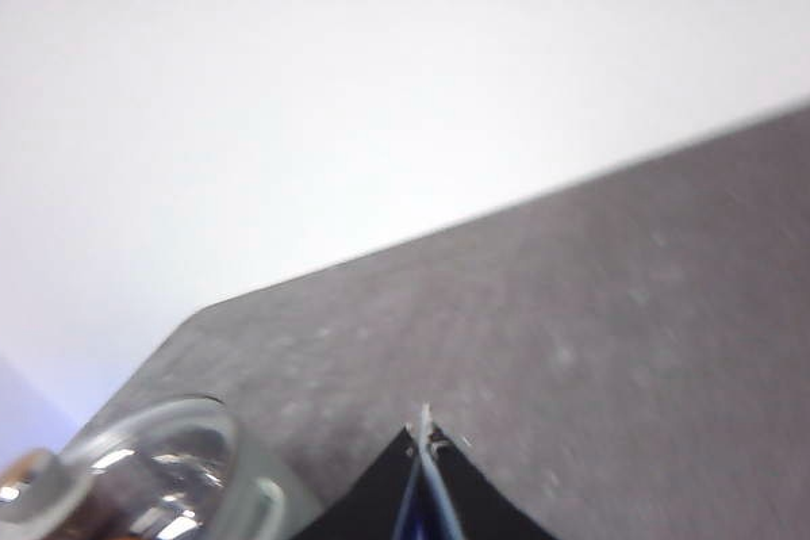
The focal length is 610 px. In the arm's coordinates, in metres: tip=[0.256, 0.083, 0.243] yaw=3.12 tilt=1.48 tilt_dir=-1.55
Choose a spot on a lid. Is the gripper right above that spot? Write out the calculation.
Lid: at (168, 454)
Where the gripper would land: below the image
Gap right in the image ≈ -0.269 m
Gap up in the image ≈ 0.266 m
Image right, in the arm's axes = (cos(yaw), sin(yaw)) = (cos(3.12), sin(3.12)) = (-1.000, 0.022)
Image up, in the arm's axes = (-sin(yaw), cos(yaw)) = (-0.022, -1.000)
Move = gap right × image right + gap up × image up = -0.269 × (-1.000, 0.022) + 0.266 × (-0.022, -1.000) = (0.263, -0.272) m
New position = tip + move = (0.256, 0.083) + (0.263, -0.272) = (0.519, -0.189) m
Length of the move = √(0.263² + (-0.272)²) = 0.378 m
Lined up (within 0.02 m)? 0.378 ≥ 0.02, so no
